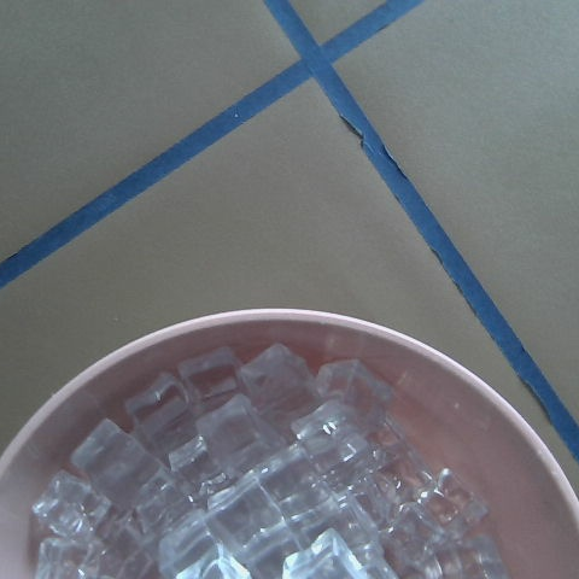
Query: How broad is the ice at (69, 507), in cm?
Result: approx. 2.5 centimeters
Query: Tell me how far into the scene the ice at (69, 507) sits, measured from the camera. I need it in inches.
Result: approx. 8.3 inches
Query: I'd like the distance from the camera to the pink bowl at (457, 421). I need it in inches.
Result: approx. 8.0 inches
